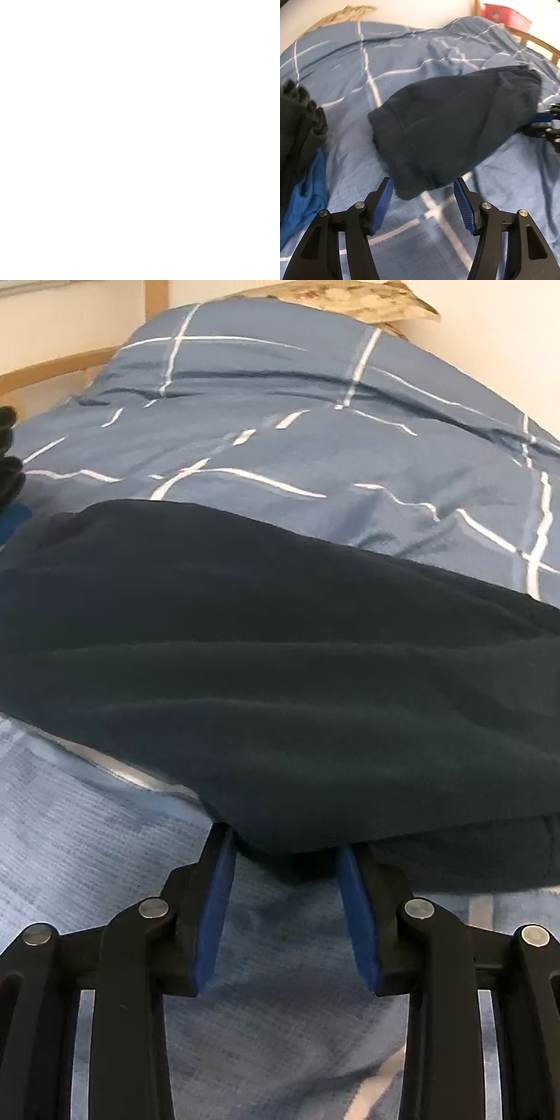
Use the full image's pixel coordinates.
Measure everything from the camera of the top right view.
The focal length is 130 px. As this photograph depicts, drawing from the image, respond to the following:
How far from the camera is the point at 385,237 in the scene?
102mm

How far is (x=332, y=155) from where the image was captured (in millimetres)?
165

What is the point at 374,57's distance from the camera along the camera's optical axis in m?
0.348

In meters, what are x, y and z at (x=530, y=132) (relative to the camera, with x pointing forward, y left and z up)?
(0.157, -0.177, 0.015)

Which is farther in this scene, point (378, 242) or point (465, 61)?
point (465, 61)

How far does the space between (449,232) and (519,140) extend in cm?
17.3

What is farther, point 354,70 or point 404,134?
point 354,70

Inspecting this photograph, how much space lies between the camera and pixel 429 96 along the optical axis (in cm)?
16.1

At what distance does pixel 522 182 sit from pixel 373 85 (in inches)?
12.45

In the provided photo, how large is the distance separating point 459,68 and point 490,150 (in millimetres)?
258

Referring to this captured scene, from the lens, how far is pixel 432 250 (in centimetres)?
9.4

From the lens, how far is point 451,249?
0.303ft

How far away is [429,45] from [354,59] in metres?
0.276

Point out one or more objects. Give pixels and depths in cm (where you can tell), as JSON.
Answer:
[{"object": "red box", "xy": [503, 15]}, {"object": "wooden rail", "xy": [553, 51]}, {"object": "bright blue cloth", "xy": [303, 198]}, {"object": "blue checked bedcover", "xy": [349, 71], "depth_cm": 30.6}]

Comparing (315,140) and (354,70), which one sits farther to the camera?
(354,70)

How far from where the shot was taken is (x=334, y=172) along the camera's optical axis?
149 millimetres

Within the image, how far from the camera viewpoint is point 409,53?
1.168 feet

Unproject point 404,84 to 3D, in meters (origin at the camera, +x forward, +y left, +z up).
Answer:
(0.258, 0.033, 0.115)
